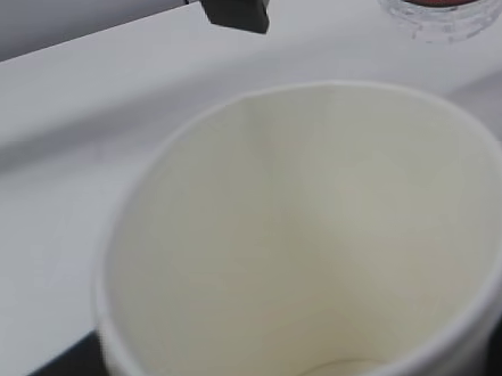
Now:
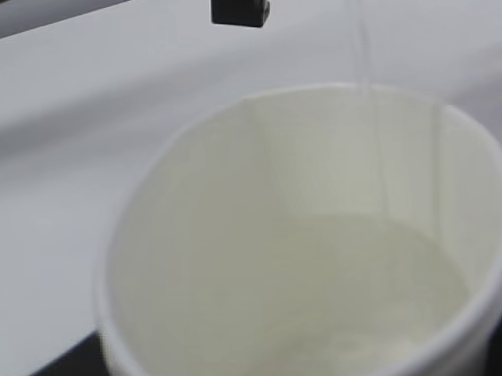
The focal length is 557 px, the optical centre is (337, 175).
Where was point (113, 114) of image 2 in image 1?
[164, 112]
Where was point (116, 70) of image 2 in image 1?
[164, 72]
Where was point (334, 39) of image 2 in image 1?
[375, 38]
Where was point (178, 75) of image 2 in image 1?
[224, 76]
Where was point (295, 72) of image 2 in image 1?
[339, 70]
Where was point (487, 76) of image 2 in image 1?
out of view
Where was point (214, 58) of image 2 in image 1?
[258, 59]
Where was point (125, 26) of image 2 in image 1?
[169, 33]
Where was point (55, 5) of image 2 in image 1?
[102, 13]
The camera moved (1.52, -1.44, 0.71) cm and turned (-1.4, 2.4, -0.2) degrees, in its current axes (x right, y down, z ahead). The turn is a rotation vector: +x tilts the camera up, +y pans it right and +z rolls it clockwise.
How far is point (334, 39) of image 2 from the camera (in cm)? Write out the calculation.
In image 1: (375, 38)
Lens distortion: small
Corrected for the turn = (375, 38) rotated by (1.4, -2.4, 0.2) degrees = (352, 24)
Disparity in x = 352 - 334 = 18 px
Pixels from centre = 352 - 337 = 15 px
Depth = (focal length × move right - pixels from centre × move ahead) / disparity = (557 × 1.52 - 15 × 0.71) / 18 = (846.64 - 10.65) / 18 = 835.99 / 18 = 46.4 cm
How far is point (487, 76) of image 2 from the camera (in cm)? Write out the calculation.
In image 1: out of view, so can't triangulate
Estimated depth ≈ 36.3 cm
